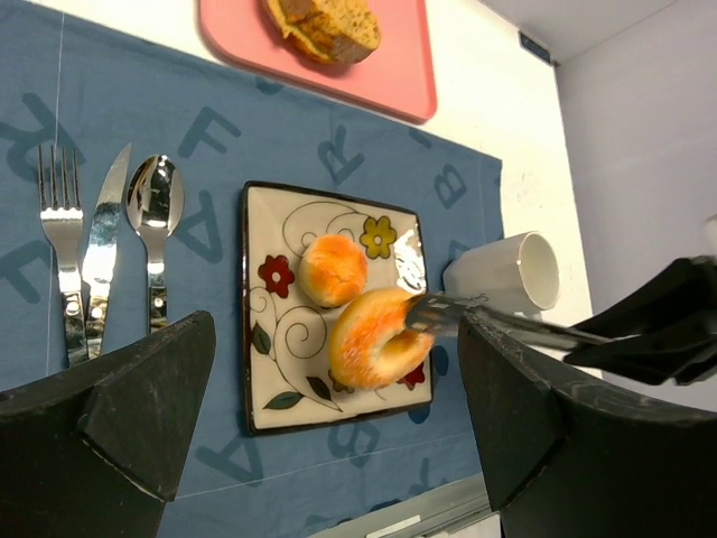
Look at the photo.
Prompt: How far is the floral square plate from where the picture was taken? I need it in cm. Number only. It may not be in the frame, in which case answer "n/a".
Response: 36.9

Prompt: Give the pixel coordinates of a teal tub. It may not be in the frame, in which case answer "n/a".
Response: n/a

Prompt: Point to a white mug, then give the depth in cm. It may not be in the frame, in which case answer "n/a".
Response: (503, 272), 45.4 centimeters

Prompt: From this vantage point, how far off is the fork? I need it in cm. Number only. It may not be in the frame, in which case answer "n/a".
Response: 30.0

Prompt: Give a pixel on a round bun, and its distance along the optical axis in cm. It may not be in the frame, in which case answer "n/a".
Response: (333, 269), 38.1 centimeters

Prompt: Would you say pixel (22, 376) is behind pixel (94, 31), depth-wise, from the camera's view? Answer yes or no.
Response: No

